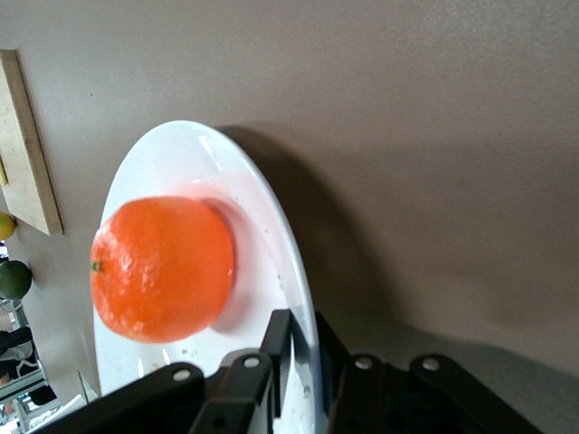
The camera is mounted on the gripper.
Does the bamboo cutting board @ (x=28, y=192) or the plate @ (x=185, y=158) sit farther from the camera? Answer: The bamboo cutting board
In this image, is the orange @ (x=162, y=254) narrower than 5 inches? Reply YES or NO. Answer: YES
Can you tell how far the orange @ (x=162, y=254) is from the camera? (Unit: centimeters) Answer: 16.9 centimeters
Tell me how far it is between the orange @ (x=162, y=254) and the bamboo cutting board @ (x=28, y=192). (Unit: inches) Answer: 20.8 inches
